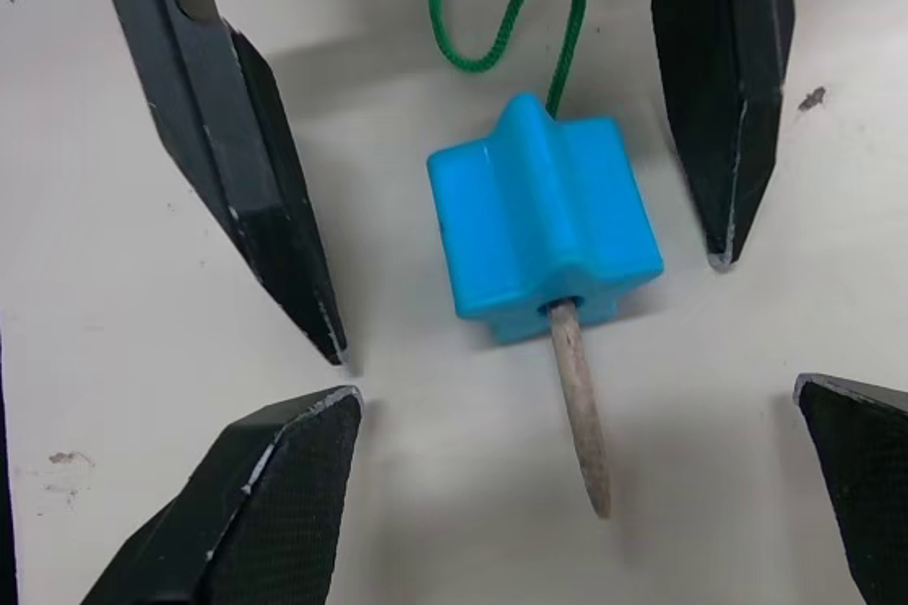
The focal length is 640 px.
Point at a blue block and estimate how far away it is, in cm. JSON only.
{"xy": [540, 204], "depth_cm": 9.5}
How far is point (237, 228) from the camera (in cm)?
9.3
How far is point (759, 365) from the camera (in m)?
0.110
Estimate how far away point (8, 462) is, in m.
0.109
